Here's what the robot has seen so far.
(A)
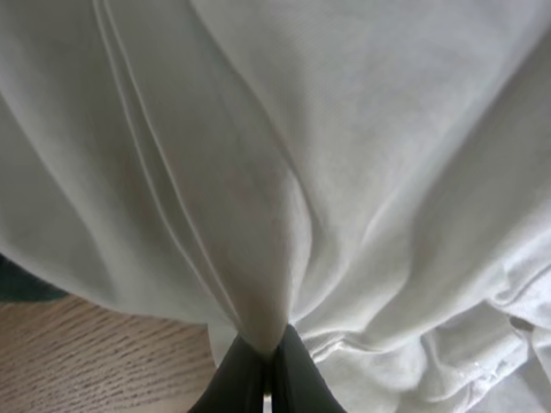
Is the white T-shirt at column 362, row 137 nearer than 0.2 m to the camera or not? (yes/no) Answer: yes
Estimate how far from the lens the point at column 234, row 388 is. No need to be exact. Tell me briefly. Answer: It's roughly 0.06 m from the lens.
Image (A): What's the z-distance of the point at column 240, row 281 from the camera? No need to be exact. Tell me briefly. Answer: Maybe 0.10 m.
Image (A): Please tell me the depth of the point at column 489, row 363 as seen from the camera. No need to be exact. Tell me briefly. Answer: Looks like 0.12 m.
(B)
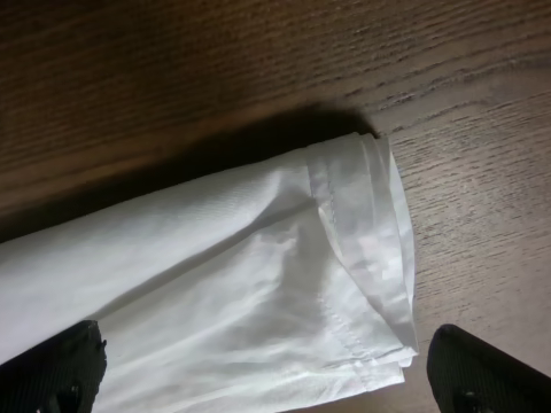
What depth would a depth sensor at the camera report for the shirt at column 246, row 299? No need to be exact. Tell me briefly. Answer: The camera is 0.15 m from the shirt at column 246, row 299.
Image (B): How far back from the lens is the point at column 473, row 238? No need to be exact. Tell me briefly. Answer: 0.18 m from the camera.
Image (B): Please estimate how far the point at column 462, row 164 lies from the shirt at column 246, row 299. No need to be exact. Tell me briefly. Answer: I'd say 0.10 m.
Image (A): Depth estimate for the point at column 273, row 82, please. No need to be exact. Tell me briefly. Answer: Roughly 0.09 m.
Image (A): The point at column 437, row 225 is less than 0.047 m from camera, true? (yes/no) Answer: no
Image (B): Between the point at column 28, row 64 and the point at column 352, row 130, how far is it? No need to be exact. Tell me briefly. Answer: They're about 0.11 m apart.
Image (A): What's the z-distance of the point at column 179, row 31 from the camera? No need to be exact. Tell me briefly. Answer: Roughly 0.08 m from the viewpoint.
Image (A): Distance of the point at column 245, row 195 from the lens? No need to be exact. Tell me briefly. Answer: Roughly 0.10 m from the viewpoint.
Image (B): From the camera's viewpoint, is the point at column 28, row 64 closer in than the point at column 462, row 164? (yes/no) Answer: yes
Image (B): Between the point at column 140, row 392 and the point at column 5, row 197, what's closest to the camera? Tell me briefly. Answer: The point at column 5, row 197 is the nearer one.
